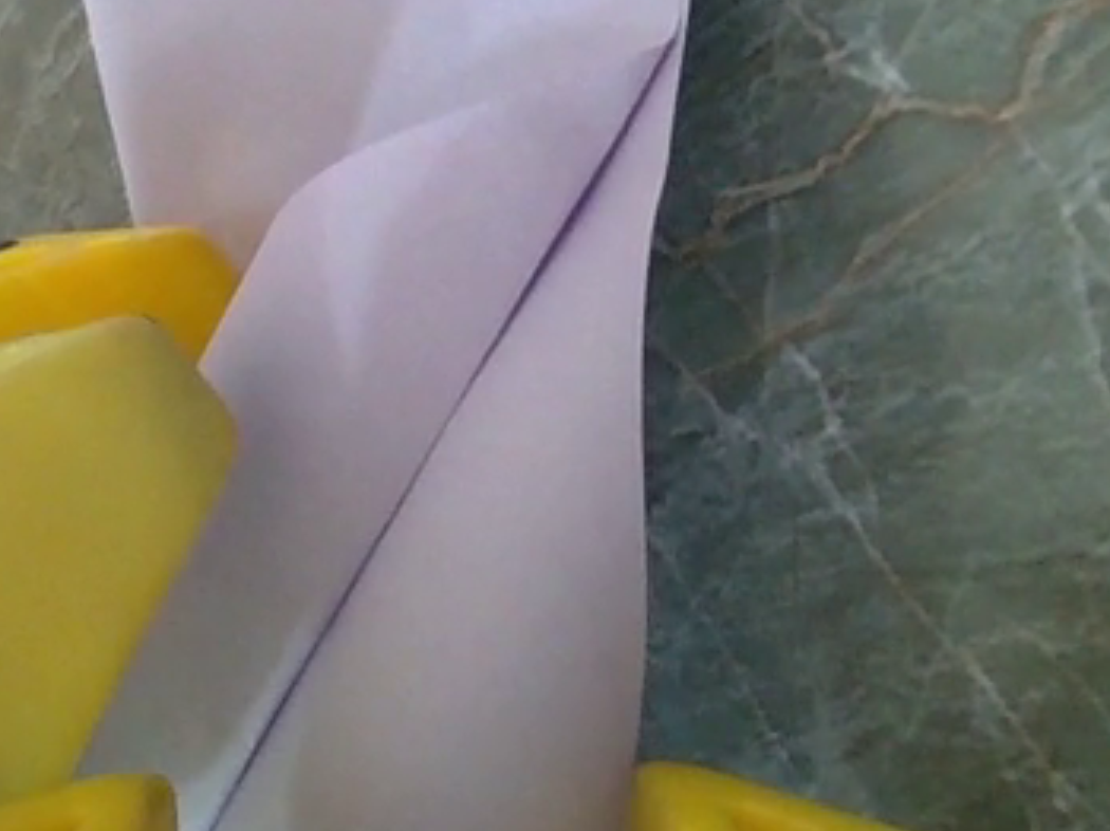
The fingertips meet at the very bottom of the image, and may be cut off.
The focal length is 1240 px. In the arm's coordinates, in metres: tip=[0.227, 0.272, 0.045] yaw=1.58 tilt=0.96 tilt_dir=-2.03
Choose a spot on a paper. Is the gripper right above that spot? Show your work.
Paper: pixel (467, 559)
Going straight down, the gripper lands at: (579, 756)
Offset right in the image ≈ -0.011 m
Offset up in the image ≈ 0.015 m
Image right, in the arm's axes = (cos(yaw), sin(yaw)) = (cos(1.58), sin(1.58)) = (-0.009, 1.000)
Image up, in the arm's axes = (-sin(yaw), cos(yaw)) = (-1.000, -0.009)
Move = offset right · image right + offset up · image up = -0.011 · (-0.009, 1.000) + 0.015 · (-1.000, -0.009) = (-0.015, -0.011) m
Target = tip + move = (0.227, 0.272) + (-0.015, -0.011) = (0.212, 0.261) m
Distance to move = √((-0.015)² + (-0.011)²) = 0.019 m
Lined up (within 0.02 m)? 0.019 < 0.02, so yes
